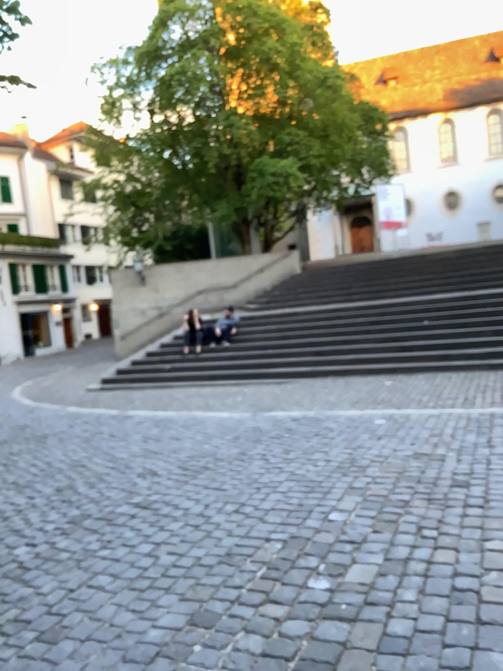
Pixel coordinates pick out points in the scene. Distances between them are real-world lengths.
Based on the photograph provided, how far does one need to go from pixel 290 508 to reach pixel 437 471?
1.27 m

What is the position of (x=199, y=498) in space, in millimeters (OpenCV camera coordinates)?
(-394, 1306, 4348)

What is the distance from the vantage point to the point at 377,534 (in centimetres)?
333

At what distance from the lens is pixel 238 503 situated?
4.14m

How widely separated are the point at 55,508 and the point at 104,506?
1.39 ft

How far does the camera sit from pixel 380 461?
15.8ft

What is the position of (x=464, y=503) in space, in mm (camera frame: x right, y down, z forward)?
(1392, 1142, 3686)

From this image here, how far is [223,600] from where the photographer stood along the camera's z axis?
9.05ft

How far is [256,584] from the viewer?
2.89 meters

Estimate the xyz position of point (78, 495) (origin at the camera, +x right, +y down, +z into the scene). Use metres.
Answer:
(-1.44, 1.40, 4.74)

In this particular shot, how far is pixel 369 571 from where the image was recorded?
289 centimetres

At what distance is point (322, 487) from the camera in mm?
4301

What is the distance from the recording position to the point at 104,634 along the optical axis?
8.46 ft

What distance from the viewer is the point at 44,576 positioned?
10.7ft
